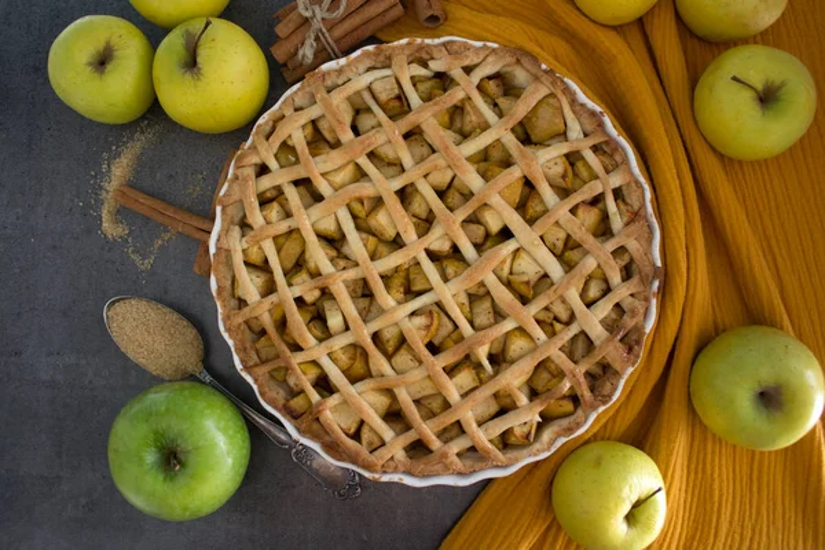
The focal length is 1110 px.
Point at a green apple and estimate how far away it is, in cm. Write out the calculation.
Position in the image: (178, 451)
Endpoints: (114, 483), (242, 418)
Apparent span = √((242 − 114)² + (483 − 418)²) = 144 px
True span ≈ 8.4 cm
Depth = focal length × true span / apparent span = 1110 × 8.4 / 144 = 64.8 cm
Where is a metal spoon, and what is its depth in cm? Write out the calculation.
Position in the image: (274, 431)
Endpoints: (109, 301), (356, 497)
Apparent span = √((356 − 109)² + (497 − 301)²) = 315 px
True span ≈ 19.7 cm
Depth = focal length × true span / apparent span = 1110 × 19.7 / 315 = 69.4 cm
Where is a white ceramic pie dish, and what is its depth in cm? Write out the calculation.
Position in the image: (490, 470)
Endpoints: (316, 450), (626, 145)
Apparent span = √((626 − 316)² + (450 − 145)²) = 435 px
True span ≈ 23.8 cm
Depth = focal length × true span / apparent span = 1110 × 23.8 / 435 = 60.7 cm
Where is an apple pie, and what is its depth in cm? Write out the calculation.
Position in the image: (435, 259)
Endpoints: (220, 217), (653, 296)
Apparent span = √((653 − 220)² + (296 − 217)²) = 440 px
True span ≈ 24.1 cm
Depth = focal length × true span / apparent span = 1110 × 24.1 / 440 = 60.8 cm
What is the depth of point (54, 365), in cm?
71.4
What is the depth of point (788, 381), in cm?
63.7
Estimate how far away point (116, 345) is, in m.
0.712
